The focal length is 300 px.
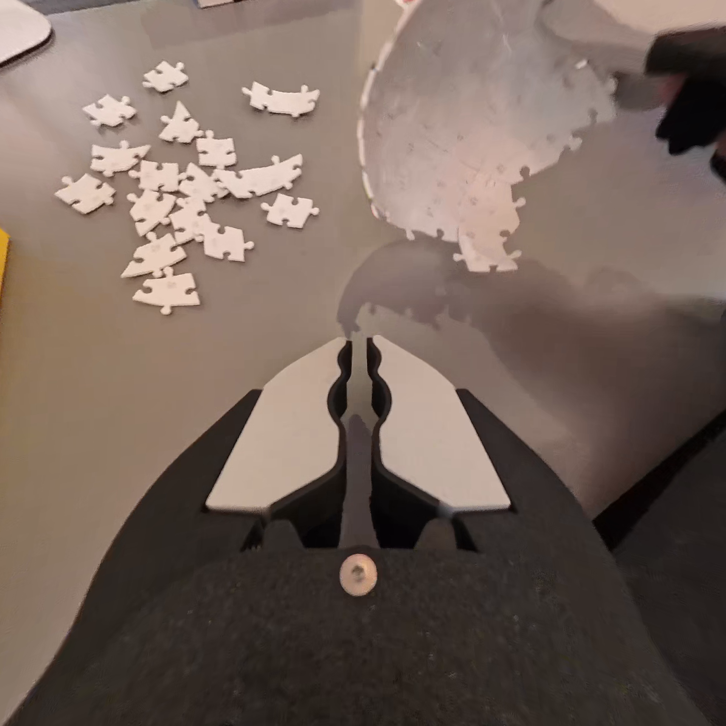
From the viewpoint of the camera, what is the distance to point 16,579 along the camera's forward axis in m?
0.145

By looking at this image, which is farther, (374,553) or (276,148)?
(276,148)

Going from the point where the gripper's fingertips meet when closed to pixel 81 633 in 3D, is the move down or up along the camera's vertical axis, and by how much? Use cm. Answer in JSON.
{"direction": "down", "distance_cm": 5.1}

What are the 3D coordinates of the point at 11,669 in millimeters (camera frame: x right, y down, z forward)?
(-156, 136, 135)

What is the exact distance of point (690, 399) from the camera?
208 mm

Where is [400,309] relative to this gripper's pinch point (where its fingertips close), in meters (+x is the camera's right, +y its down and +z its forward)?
(0.028, -0.028, 0.069)

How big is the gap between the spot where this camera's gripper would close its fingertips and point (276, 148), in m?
0.211

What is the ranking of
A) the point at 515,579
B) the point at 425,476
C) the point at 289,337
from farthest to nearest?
the point at 289,337
the point at 425,476
the point at 515,579

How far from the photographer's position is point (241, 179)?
9.16 inches

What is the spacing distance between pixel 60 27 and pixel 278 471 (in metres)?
0.461

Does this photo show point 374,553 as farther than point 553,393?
No

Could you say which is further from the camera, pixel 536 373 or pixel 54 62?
pixel 54 62

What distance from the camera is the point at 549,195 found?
261mm

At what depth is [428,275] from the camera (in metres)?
0.223

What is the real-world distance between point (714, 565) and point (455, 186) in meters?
0.229

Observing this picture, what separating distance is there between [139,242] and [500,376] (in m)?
0.263

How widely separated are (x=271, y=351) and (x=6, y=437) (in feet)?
0.477

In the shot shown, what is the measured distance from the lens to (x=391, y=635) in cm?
4.3

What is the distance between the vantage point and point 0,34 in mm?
259

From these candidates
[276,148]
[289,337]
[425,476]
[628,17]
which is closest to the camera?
[425,476]

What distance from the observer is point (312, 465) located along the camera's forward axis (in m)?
0.071

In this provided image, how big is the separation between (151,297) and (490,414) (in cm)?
21.2

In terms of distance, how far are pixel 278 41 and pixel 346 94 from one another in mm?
95

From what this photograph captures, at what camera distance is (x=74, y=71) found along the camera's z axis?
25.8cm

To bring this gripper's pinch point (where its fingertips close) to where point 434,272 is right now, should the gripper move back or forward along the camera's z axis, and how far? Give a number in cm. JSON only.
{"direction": "forward", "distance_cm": 8.2}

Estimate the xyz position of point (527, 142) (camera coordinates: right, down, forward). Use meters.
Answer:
(0.094, -0.126, 0.174)

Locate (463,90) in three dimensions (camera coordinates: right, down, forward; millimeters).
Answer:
(54, -147, 165)
